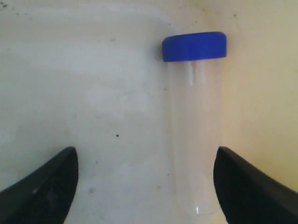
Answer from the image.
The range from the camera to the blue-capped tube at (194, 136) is 0.147 metres.
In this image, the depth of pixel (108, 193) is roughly 0.138 metres.
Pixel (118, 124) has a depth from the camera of 0.135 metres.
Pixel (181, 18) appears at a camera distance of 0.134 metres.
